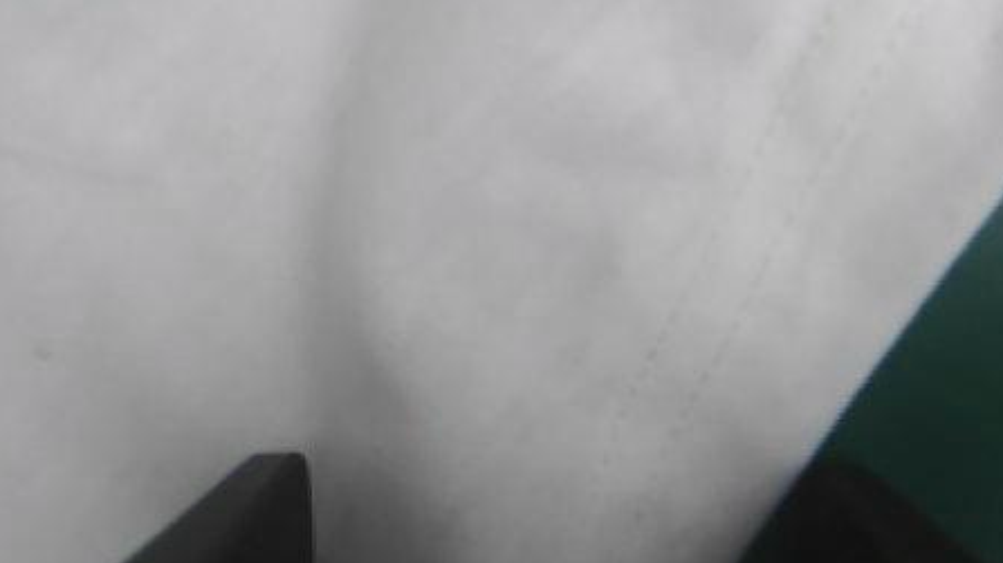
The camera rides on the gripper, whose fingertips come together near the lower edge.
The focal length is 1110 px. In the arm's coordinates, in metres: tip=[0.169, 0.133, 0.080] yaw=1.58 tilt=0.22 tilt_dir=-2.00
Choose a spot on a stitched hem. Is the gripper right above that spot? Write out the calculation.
Stitched hem: pixel (775, 189)
Where the gripper would land: (559, 537)
Error right in the picture ≈ 0.020 m
Error up in the picture ≈ 0.041 m
Picture right, in the arm's axes = (cos(yaw), sin(yaw)) = (cos(1.58), sin(1.58)) = (-0.009, 1.000)
Picture up, in the arm's axes = (-sin(yaw), cos(yaw)) = (-1.000, -0.009)
Move = error right × picture right + error up × picture up = 0.020 × (-0.009, 1.000) + 0.041 × (-1.000, -0.009) = (-0.041, 0.020) m
Goal = tip + move = (0.169, 0.133) + (-0.041, 0.020) = (0.128, 0.153) m
Distance to move = √((-0.041)² + 0.020²) = 0.046 m
Lined up (within 0.02 m)? 0.046 ≥ 0.02, so no
